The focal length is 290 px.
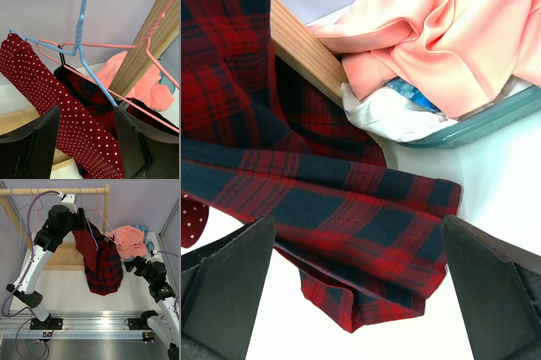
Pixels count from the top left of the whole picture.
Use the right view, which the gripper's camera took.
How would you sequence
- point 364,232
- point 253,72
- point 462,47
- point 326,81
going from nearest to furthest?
point 253,72 → point 364,232 → point 462,47 → point 326,81

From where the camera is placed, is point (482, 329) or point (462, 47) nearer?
point (482, 329)

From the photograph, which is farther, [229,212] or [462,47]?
[462,47]

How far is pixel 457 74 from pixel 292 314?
1.306 ft

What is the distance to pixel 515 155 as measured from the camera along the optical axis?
0.345 m

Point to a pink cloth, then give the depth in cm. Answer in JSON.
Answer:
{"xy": [455, 45], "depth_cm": 29.8}

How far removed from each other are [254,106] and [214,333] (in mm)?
165

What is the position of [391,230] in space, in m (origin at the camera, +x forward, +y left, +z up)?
(0.263, -0.027, -0.045)

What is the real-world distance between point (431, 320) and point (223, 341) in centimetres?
29.6

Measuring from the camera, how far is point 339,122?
1.265 ft

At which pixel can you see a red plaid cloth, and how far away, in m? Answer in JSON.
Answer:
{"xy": [306, 203], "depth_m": 0.206}

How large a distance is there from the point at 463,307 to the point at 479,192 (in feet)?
0.850

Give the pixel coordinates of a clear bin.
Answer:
(507, 112)

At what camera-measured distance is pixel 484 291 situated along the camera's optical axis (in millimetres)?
100

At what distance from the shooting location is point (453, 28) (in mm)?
296

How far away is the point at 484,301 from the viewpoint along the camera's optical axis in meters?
0.100

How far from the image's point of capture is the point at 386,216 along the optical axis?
248 mm

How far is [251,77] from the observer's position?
0.741ft

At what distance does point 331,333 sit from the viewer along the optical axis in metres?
0.398

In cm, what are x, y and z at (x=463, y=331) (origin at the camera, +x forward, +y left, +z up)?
(31.7, -11.2, -16.6)
